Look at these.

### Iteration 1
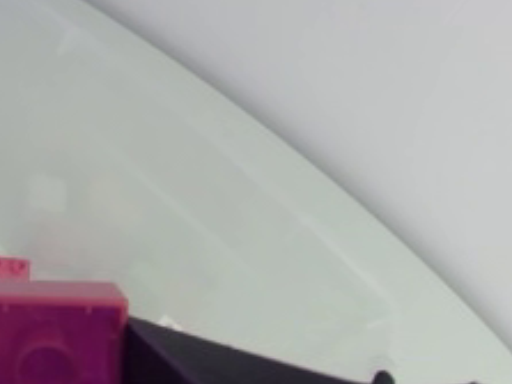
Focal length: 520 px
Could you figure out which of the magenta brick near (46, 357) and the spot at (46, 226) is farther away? spot at (46, 226)

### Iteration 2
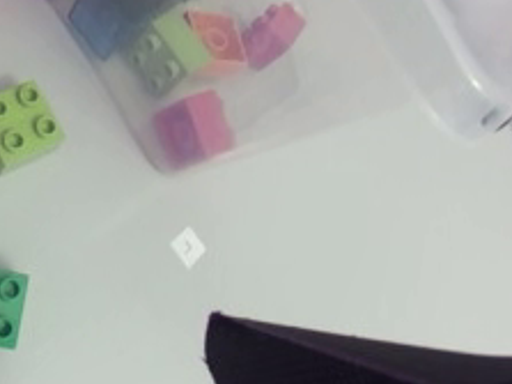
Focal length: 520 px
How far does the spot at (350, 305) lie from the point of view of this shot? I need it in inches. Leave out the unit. 13.0
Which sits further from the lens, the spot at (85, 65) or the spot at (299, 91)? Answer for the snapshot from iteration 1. spot at (299, 91)

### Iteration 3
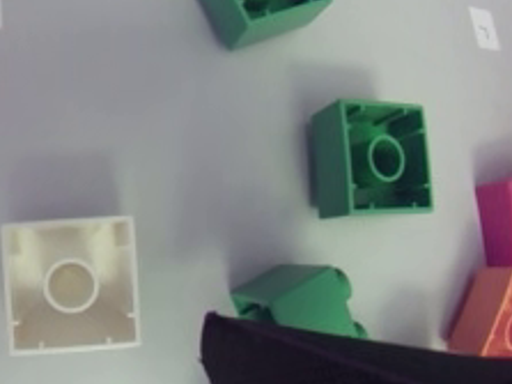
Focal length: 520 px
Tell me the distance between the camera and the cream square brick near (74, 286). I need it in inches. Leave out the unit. 4.6
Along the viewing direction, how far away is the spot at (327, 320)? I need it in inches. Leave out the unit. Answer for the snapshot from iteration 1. 9.6
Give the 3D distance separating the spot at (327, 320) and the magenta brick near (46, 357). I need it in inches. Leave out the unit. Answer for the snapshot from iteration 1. 7.0
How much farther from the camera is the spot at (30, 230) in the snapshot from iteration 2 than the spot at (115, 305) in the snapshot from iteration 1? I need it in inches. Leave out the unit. 4.9
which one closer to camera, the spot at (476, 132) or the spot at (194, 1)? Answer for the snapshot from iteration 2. spot at (476, 132)
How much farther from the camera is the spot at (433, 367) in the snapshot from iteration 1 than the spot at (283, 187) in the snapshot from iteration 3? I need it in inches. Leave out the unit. 12.7
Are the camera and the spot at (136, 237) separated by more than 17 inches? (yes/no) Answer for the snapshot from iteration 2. No
